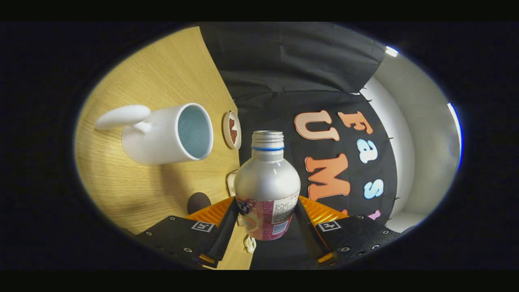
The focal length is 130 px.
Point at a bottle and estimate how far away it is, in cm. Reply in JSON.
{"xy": [267, 181], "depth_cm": 10.1}
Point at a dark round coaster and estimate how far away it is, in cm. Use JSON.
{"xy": [199, 202], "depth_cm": 24.8}
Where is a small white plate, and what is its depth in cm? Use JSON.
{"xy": [229, 114], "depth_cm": 48.7}
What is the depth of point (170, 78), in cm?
15.6
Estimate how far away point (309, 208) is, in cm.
10.7
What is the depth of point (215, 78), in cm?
38.3
